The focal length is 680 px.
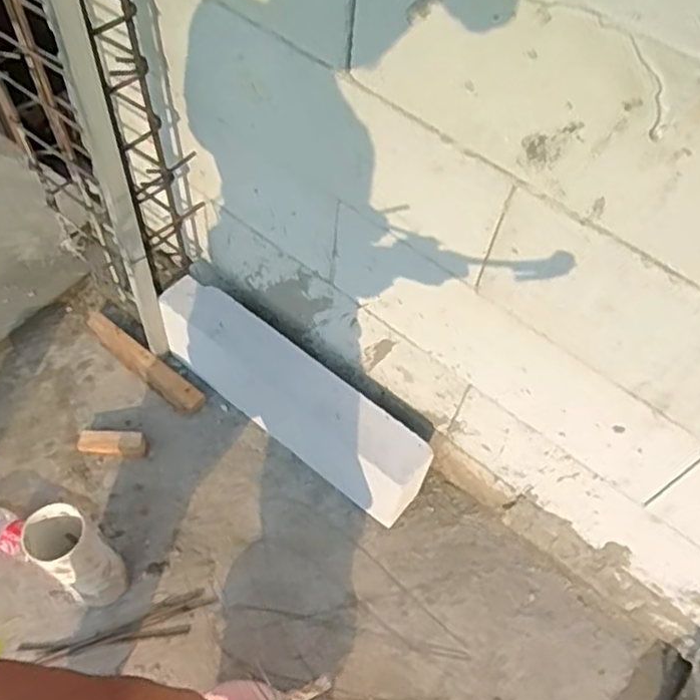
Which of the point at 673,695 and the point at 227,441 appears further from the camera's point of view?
the point at 227,441

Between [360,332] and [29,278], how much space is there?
89.0cm

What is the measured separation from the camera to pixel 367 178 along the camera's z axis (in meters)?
0.93

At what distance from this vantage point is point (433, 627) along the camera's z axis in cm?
123.4

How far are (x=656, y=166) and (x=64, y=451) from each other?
1.21 metres

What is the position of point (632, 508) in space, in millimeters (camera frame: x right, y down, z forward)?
(428, 241, 1027)

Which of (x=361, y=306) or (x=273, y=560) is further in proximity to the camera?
(x=273, y=560)

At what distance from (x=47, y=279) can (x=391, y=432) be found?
0.95 meters

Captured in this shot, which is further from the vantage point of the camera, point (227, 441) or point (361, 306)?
point (227, 441)

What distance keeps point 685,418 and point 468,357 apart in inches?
13.00

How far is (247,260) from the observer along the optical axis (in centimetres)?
134.8

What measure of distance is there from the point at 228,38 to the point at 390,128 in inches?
10.78

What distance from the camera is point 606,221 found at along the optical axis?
2.373ft

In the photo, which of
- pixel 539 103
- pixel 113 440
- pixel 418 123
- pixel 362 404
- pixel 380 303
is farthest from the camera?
pixel 113 440

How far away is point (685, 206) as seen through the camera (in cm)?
65.4

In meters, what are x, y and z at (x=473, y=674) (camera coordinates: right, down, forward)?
(0.218, 0.572, 1.195)

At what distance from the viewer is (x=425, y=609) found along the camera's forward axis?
1252mm

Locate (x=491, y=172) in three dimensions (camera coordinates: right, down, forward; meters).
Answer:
(0.162, -0.202, 0.779)

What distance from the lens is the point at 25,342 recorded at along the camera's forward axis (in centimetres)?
152.0

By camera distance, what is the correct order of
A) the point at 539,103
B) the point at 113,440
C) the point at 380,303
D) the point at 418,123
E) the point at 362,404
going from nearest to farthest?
the point at 539,103 < the point at 418,123 < the point at 380,303 < the point at 362,404 < the point at 113,440

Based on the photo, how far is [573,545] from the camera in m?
1.22

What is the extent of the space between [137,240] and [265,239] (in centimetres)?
22.0

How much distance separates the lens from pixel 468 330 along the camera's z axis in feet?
3.31
